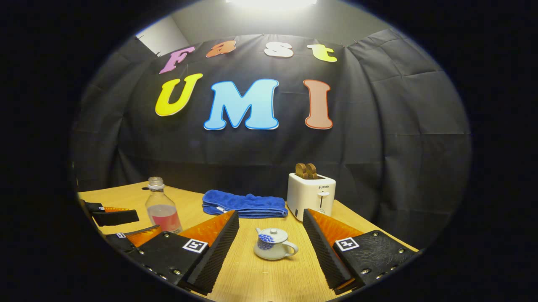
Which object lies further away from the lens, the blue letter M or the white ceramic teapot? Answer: the blue letter M
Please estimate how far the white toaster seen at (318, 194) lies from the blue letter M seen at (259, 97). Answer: 53.0 cm
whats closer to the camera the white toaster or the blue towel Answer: the white toaster
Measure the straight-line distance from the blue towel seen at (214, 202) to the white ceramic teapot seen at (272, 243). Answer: 32.0 cm
